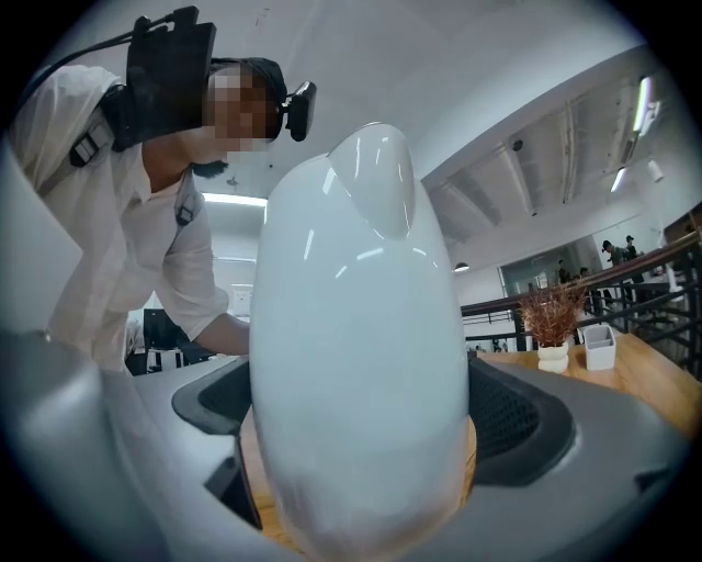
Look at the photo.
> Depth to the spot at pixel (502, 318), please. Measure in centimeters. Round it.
It's 450cm away.
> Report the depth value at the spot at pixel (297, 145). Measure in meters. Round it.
About 2.16m from the camera.
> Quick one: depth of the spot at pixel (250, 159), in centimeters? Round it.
Maybe 221cm.
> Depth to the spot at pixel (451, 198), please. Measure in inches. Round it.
145in.
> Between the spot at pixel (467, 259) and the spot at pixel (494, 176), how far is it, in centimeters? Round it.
Best guess: 338cm.
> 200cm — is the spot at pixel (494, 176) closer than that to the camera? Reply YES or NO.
NO
